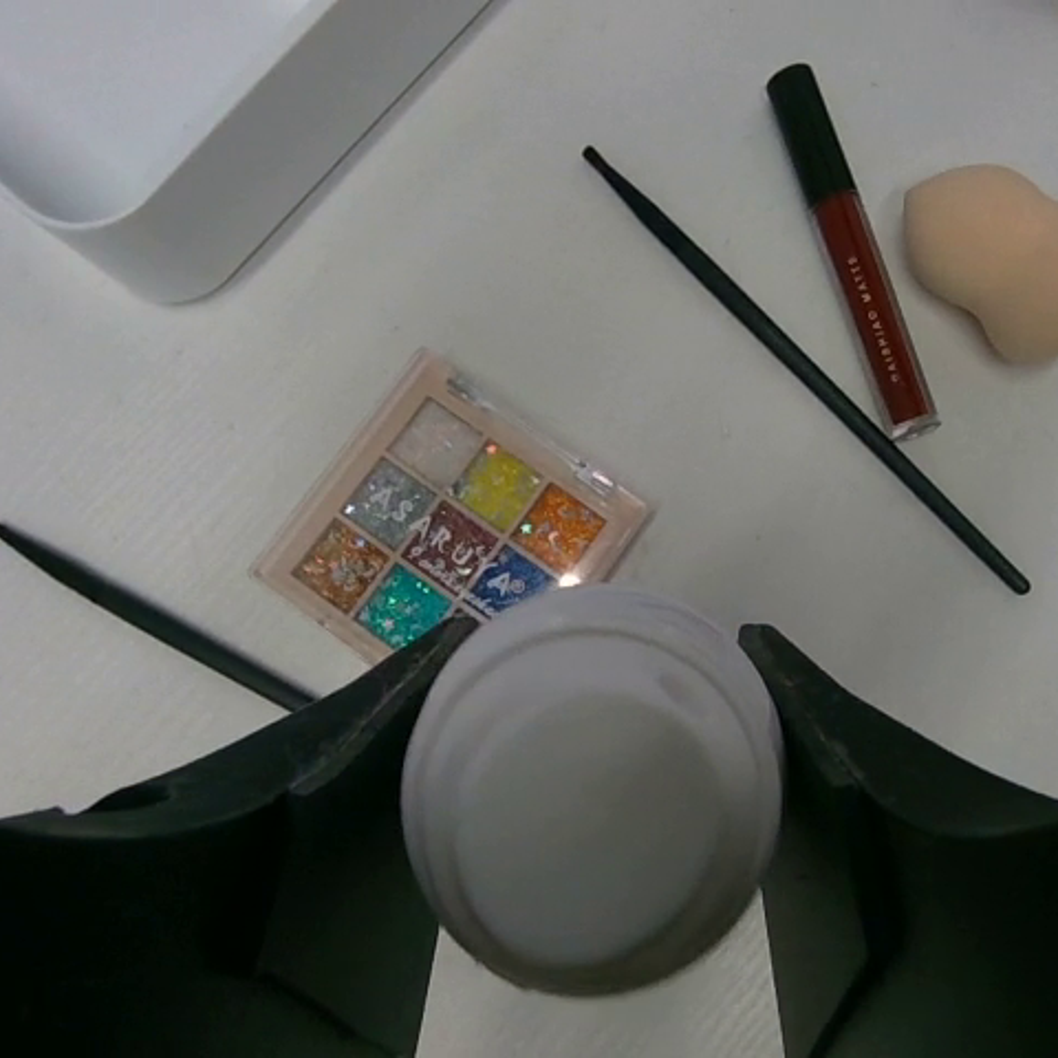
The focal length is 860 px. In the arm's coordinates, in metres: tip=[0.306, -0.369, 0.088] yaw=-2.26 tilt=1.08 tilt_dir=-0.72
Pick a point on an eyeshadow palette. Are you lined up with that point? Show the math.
Eyeshadow palette: at (452, 508)
Spot straight below the gripper: (609, 641)
Offset right in the image: about -0.038 m
Offset up in the image: about 0.037 m
Image right, in the arm's axes = (cos(yaw), sin(yaw)) = (cos(-2.26), sin(-2.26)) = (-0.636, -0.772)
Image up, in the arm's axes = (-sin(yaw), cos(yaw)) = (0.772, -0.636)
Move = offset right * image right + offset up * image up = -0.038 * (-0.636, -0.772) + 0.037 * (0.772, -0.636) = (0.053, 0.006) m
Target = tip + move = (0.306, -0.369) + (0.053, 0.006) = (0.359, -0.363) m
Distance to move = sqrt(0.053^2 + 0.006^2) = 0.053 m
Lined up (within 0.02 m)? 0.053 >= 0.02, so no
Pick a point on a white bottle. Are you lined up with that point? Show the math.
White bottle: at (594, 776)
Spot straight below the gripper: (609, 641)
Offset right in the image: about -0.003 m
Offset up in the image: about -0.019 m
Image right, in the arm's axes = (cos(yaw), sin(yaw)) = (cos(-2.26), sin(-2.26)) = (-0.636, -0.772)
Image up, in the arm's axes = (-sin(yaw), cos(yaw)) = (0.772, -0.636)
Move = offset right * image right + offset up * image up = -0.003 * (-0.636, -0.772) + (-0.019) * (0.772, -0.636) = (-0.013, 0.014) m
Target = tip + move = (0.306, -0.369) + (-0.013, 0.014) = (0.293, -0.355) m
Distance to move = sqrt((-0.013)^2 + 0.014^2) = 0.019 m
Lined up (within 0.02 m)? 0.019 < 0.02, so yes
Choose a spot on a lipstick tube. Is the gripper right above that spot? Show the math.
Lipstick tube: at (823, 175)
Spot straight below the gripper: (609, 641)
Offset right in the image: about 0.055 m
Offset up in the image: about 0.124 m
Image right, in the arm's axes = (cos(yaw), sin(yaw)) = (cos(-2.26), sin(-2.26)) = (-0.636, -0.772)
Image up, in the arm's axes = (-sin(yaw), cos(yaw)) = (0.772, -0.636)
Move = offset right * image right + offset up * image up = 0.055 * (-0.636, -0.772) + 0.124 * (0.772, -0.636) = (0.061, -0.121) m
Target = tip + move = (0.306, -0.369) + (0.061, -0.121) = (0.367, -0.490) m
Distance to move = sqrt(0.061^2 + (-0.121)^2) = 0.136 m
Lined up (within 0.02 m)? 0.136 >= 0.02, so no
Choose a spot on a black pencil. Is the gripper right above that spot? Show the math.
Black pencil: at (702, 265)
Spot straight below the gripper: (609, 641)
Offset right in the image: about 0.024 m
Offset up in the image: about 0.101 m
Image right, in the arm's axes = (cos(yaw), sin(yaw)) = (cos(-2.26), sin(-2.26)) = (-0.636, -0.772)
Image up, in the arm's axes = (-sin(yaw), cos(yaw)) = (0.772, -0.636)
Move = offset right * image right + offset up * image up = 0.024 * (-0.636, -0.772) + 0.101 * (0.772, -0.636) = (0.063, -0.083) m
Target = tip + move = (0.306, -0.369) + (0.063, -0.083) = (0.369, -0.452) m
Distance to move = sqrt(0.063^2 + (-0.083)^2) = 0.104 m
Lined up (within 0.02 m)? 0.104 >= 0.02, so no
